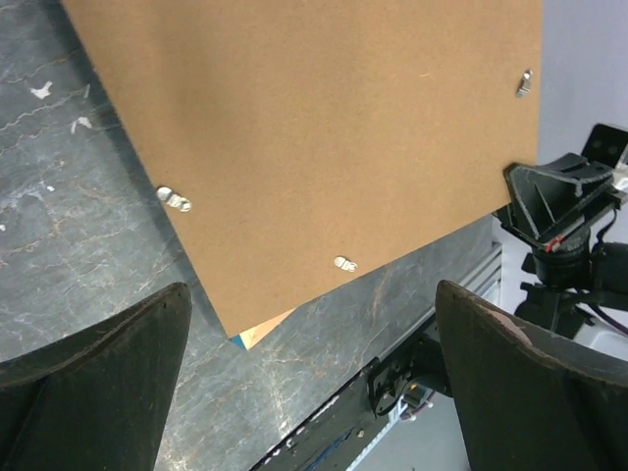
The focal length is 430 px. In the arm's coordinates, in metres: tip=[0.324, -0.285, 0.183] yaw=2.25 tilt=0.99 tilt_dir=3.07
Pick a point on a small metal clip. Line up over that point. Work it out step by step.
Small metal clip: pixel (167, 195)
Where the gripper would land: (115, 226)
Gap right in the picture ≈ 0.020 m
Gap up in the picture ≈ 0.020 m
Picture right, in the arm's axes = (cos(yaw), sin(yaw)) = (cos(2.25), sin(2.25)) = (-0.628, 0.778)
Picture up, in the arm's axes = (-sin(yaw), cos(yaw)) = (-0.778, -0.628)
Move = gap right × picture right + gap up × picture up = 0.020 × (-0.628, 0.778) + 0.020 × (-0.778, -0.628) = (-0.028, 0.003) m
Target = tip + move = (0.324, -0.285) + (-0.028, 0.003) = (0.296, -0.282) m
Distance to move = √((-0.028)² + 0.003²) = 0.028 m
Lined up to begin with (within 0.02 m)? 0.028 ≥ 0.02, so no
